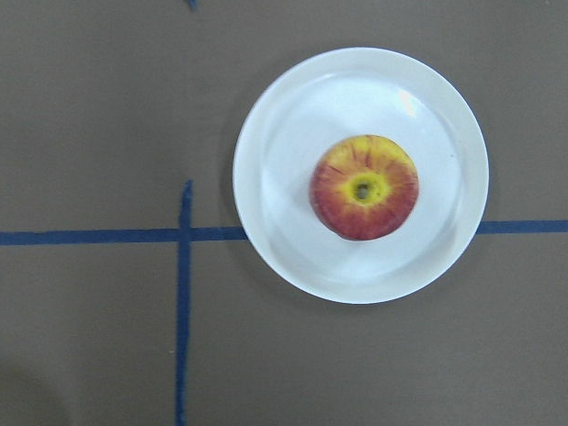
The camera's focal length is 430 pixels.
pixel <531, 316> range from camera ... 0.33 m
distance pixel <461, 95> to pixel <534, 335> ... 0.20 m
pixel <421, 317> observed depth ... 0.32 m
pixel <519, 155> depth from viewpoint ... 0.33 m
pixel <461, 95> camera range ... 0.33 m
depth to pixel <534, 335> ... 0.33 m
